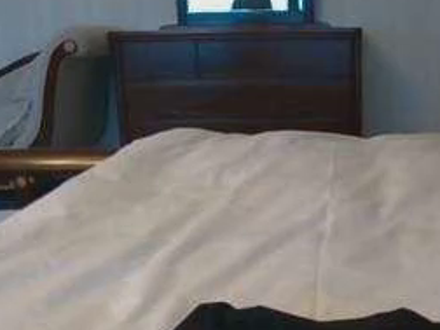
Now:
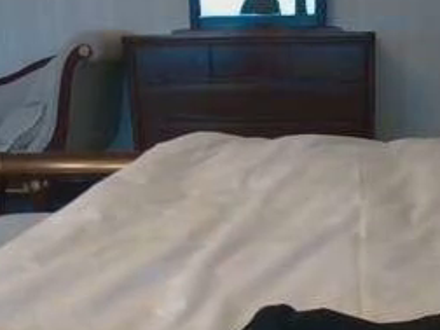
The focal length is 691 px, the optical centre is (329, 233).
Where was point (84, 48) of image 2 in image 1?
[69, 43]
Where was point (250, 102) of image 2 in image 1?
[237, 98]
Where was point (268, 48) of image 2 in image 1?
[254, 43]
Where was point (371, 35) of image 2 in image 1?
[357, 31]
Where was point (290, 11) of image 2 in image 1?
[282, 7]
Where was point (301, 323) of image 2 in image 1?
[235, 321]
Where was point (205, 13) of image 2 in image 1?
[192, 9]
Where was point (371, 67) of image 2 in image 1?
[357, 63]
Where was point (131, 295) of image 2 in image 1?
[87, 293]
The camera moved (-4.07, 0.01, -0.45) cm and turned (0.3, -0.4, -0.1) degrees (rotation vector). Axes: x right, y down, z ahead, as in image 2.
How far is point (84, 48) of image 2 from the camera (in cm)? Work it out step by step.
In image 1: (69, 43)
Lens distortion: small
Corrected for the turn = (69, 43) rotated by (-0.3, 0.4, 0.1) degrees = (75, 47)
Shift in x = 75 - 84 = -9 px, too small to triangulate
Depth ~ 293.9 cm
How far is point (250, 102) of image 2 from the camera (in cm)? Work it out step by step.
In image 1: (237, 98)
Lens distortion: small
Corrected for the turn = (237, 98) rotated by (-0.3, 0.4, 0.1) degrees = (242, 102)
Shift in x = 242 - 250 = -8 px, too small to triangulate
Depth ~ 324.4 cm
